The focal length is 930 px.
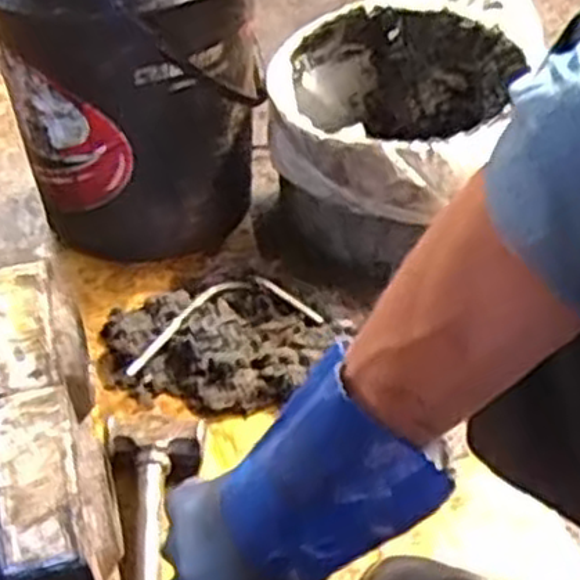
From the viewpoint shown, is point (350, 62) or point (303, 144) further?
point (350, 62)

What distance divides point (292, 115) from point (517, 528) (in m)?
0.519

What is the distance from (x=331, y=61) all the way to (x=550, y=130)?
0.899m

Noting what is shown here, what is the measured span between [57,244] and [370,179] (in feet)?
1.406

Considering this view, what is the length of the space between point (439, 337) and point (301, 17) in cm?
164.2

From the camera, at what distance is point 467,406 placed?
1.577 feet

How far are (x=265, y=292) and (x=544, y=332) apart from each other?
2.005ft

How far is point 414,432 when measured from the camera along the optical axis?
1.585 feet

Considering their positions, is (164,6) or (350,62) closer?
(164,6)

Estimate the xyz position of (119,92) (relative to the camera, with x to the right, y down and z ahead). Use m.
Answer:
(-0.185, -0.213, 1.023)

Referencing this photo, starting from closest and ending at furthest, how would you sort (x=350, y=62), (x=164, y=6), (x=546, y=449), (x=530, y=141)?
(x=530, y=141) → (x=546, y=449) → (x=164, y=6) → (x=350, y=62)

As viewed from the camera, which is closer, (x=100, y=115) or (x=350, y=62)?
(x=100, y=115)

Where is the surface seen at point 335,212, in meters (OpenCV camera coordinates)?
(0.052, -0.087, 1.076)

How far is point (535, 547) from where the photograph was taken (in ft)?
2.718

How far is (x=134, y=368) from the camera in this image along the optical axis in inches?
37.82

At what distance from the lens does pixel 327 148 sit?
1030 mm

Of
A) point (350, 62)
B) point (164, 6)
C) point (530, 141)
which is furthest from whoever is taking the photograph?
point (350, 62)

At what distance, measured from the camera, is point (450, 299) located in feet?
1.478

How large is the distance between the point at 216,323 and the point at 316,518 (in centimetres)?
52.8

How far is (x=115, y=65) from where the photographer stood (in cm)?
100.4

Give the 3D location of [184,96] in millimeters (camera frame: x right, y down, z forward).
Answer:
(-118, -215, 1055)

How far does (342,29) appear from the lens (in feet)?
4.119

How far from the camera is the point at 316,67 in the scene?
124.4 cm
